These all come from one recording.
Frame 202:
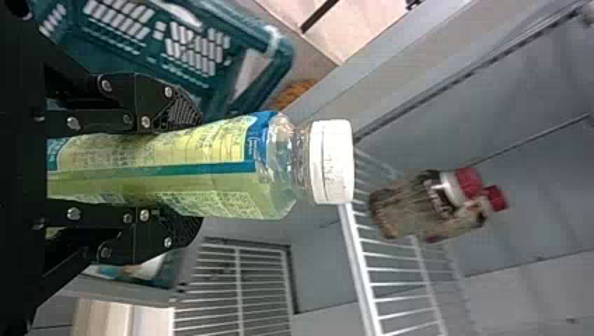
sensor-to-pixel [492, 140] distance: 20.0 inches.
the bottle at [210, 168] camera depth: 5.4 inches.
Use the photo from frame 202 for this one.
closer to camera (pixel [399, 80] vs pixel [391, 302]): Pixel [399, 80].
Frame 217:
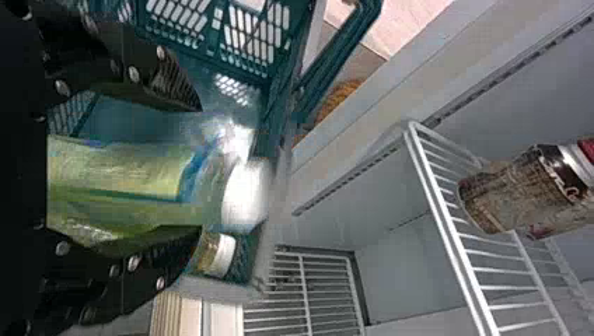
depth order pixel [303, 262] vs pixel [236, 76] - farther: Pixel [303, 262].
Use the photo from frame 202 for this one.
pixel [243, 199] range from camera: 5.5 inches.
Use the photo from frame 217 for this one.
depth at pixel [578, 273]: 18.4 inches.
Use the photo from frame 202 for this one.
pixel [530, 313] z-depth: 19.0 inches.
